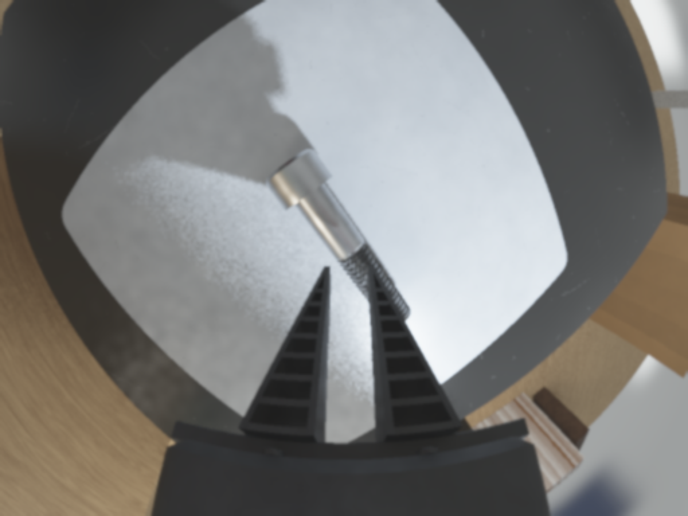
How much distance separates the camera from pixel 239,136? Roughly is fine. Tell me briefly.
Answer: Close to 14 centimeters.
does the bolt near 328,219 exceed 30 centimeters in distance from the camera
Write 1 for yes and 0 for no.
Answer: 0
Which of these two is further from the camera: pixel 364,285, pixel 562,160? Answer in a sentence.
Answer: I think pixel 562,160.
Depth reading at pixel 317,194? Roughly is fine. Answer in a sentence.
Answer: It's 13 centimeters away.
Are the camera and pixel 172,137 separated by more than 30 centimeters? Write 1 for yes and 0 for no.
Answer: 0
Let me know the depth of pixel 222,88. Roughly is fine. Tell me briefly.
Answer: Somewhere near 13 centimeters.
